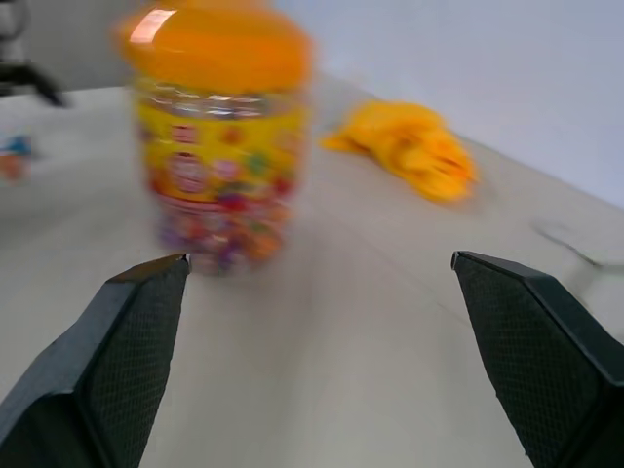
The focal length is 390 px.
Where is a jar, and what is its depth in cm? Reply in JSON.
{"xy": [219, 136], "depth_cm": 27.4}
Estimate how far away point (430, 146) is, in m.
0.524
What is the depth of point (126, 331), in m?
0.066
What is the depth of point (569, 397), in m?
0.061
